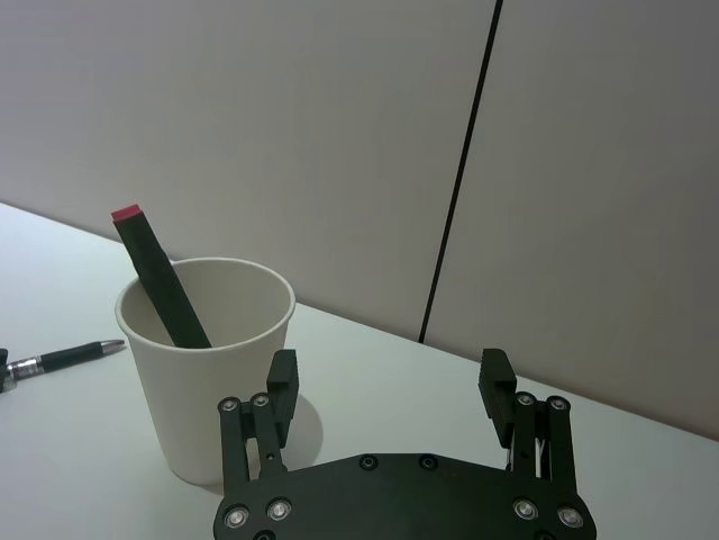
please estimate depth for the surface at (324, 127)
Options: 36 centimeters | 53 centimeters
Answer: 36 centimeters
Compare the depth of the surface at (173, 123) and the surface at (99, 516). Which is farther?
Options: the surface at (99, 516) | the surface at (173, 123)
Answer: the surface at (173, 123)
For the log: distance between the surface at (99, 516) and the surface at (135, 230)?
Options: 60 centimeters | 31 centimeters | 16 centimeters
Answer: 16 centimeters
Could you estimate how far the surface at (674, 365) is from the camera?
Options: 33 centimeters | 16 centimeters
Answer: 33 centimeters
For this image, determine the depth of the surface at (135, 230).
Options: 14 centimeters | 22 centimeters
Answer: 22 centimeters
